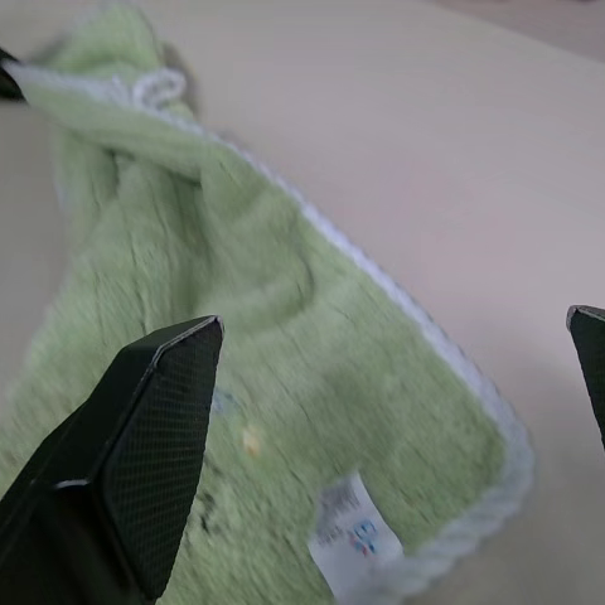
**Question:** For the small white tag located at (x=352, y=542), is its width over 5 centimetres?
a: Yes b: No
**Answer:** b: No

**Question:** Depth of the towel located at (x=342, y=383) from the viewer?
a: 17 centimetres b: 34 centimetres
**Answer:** a: 17 centimetres

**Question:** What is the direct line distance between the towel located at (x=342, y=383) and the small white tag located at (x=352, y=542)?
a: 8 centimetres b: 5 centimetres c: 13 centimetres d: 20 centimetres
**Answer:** b: 5 centimetres

